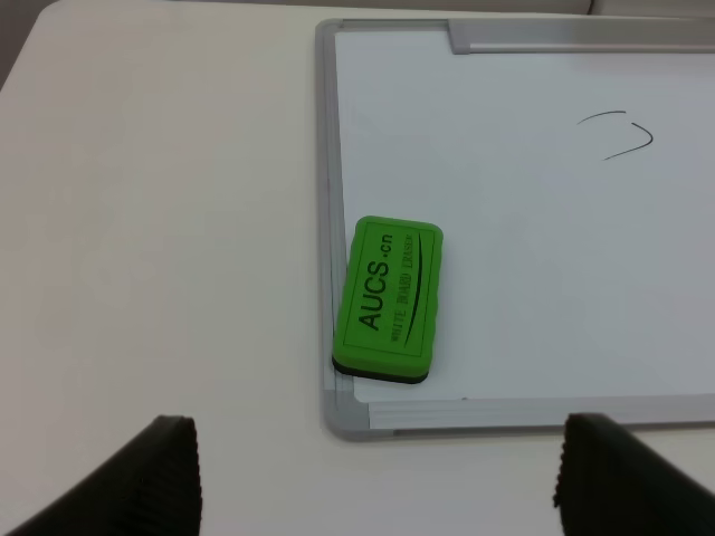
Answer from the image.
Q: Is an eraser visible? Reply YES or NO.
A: YES.
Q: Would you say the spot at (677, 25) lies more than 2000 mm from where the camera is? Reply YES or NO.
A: NO.
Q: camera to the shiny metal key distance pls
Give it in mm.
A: I don't see the shiny metal key anywhere in the frame.
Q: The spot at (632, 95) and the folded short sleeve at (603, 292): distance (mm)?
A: The camera can't see the folded short sleeve from here.
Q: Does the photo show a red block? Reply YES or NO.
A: NO.
